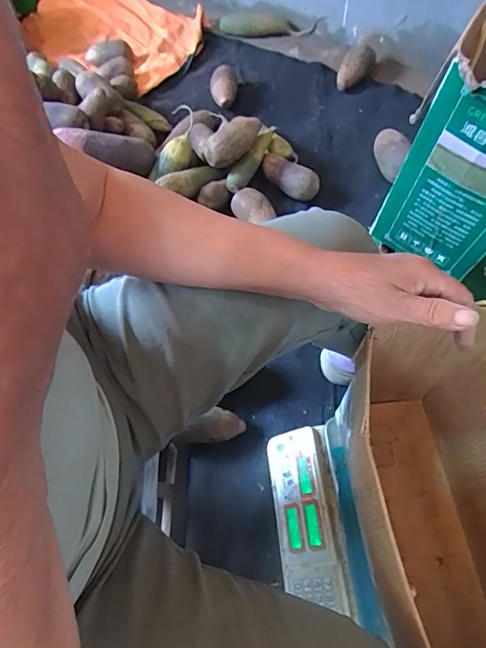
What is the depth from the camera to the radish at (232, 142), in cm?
92.3
